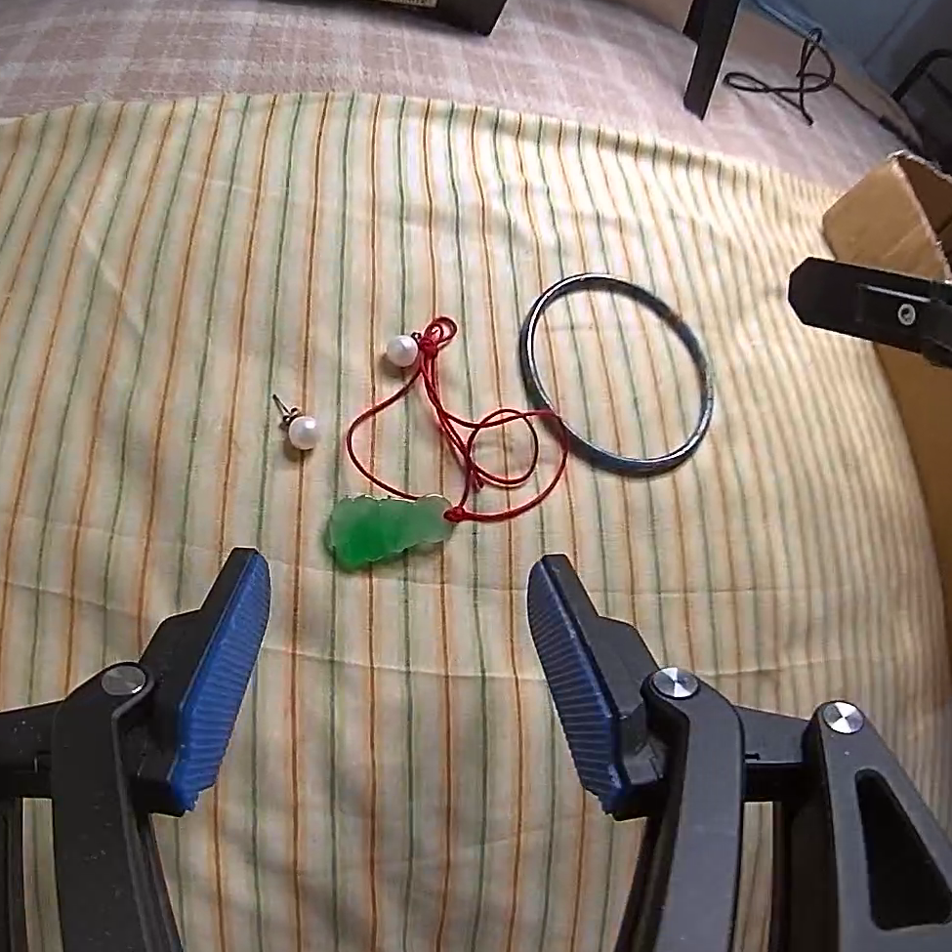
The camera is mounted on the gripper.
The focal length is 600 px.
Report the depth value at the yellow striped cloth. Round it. Roughly 14 cm.
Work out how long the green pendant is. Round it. Roughly 3 cm.
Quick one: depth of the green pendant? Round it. Roughly 15 cm.
